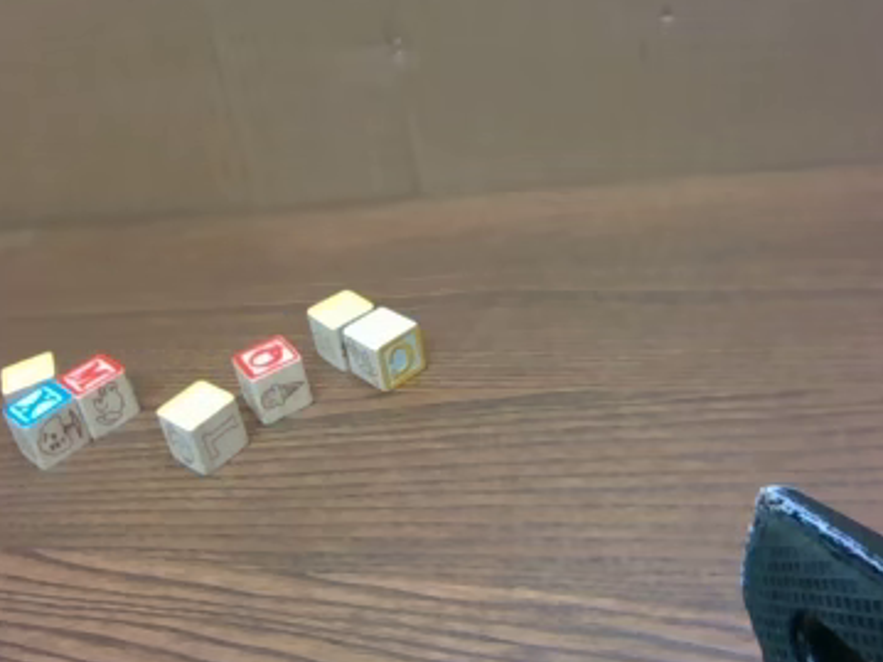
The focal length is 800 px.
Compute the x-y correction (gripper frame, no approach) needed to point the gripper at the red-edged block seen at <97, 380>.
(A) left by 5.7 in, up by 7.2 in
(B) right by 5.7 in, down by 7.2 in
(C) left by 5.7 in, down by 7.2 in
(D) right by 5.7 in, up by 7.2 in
(C)

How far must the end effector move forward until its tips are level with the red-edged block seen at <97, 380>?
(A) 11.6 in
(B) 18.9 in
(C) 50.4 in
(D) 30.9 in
(A)

